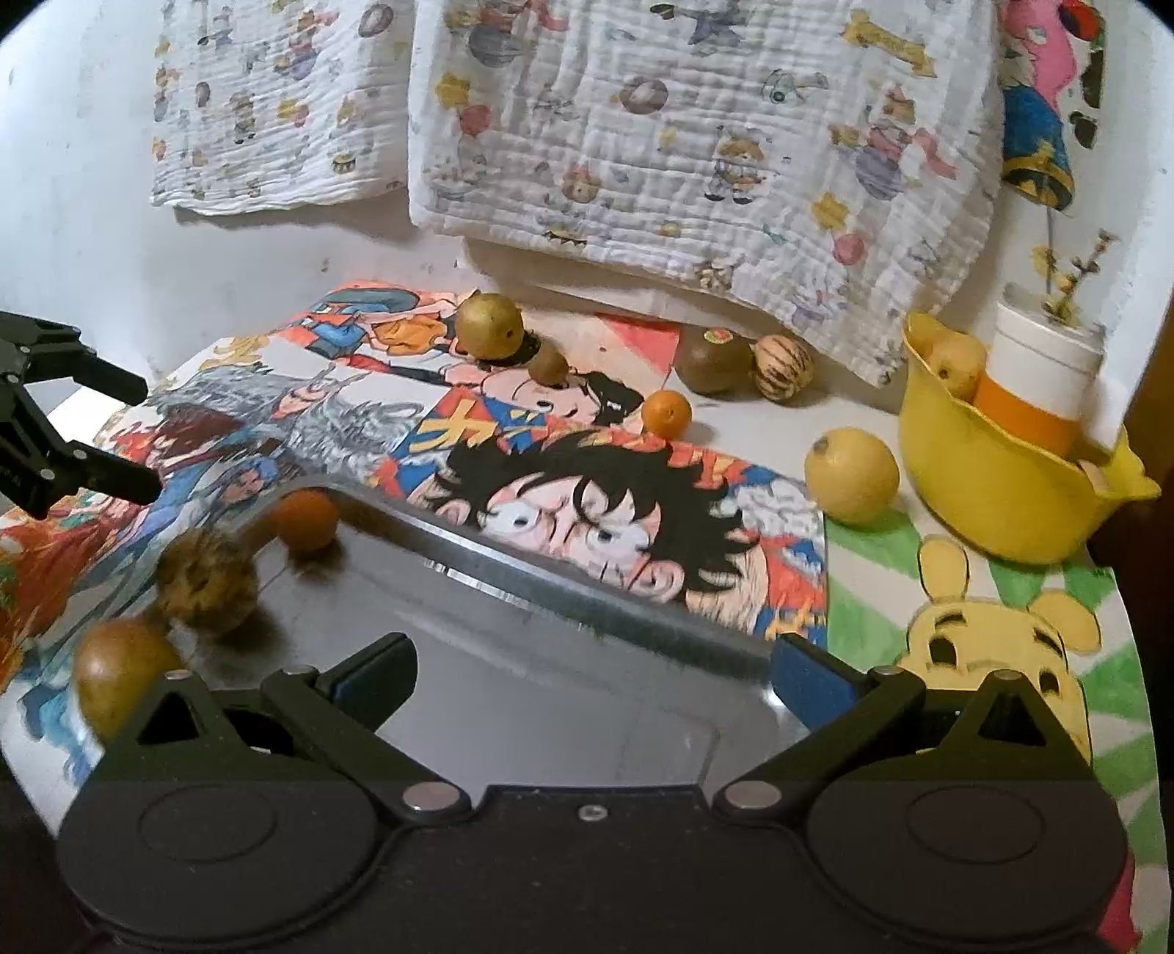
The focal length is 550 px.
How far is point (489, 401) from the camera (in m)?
0.376
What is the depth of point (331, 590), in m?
0.240
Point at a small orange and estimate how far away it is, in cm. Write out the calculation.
Position in the image: (666, 412)
Edge pixels: (643, 402), (688, 424)
Span in the image = √((688 − 643)² + (424 − 402)²) = 50 px
Physical span ≈ 3.3 cm
Distance from the camera = focal length × physical span / span in the image = 550 × 3.3 / 50 = 36.3 cm
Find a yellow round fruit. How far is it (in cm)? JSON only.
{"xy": [850, 468], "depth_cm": 28.2}
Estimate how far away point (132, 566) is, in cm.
23.2
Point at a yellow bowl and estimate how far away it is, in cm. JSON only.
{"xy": [1017, 501], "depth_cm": 24.9}
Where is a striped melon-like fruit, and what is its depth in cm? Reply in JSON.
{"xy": [784, 365], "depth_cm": 39.6}
